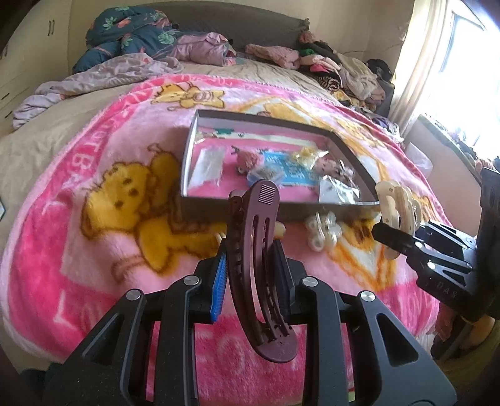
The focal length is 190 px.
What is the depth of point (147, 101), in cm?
40.4
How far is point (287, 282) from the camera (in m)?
0.078
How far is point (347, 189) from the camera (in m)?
0.265
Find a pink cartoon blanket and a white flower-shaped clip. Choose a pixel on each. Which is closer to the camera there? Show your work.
Pink cartoon blanket: pixel (97, 229), depth ≈ 15.4 cm
White flower-shaped clip: pixel (325, 231), depth ≈ 20.8 cm
Compare the depths: 15.4 < 20.8
Closer to the camera: pink cartoon blanket
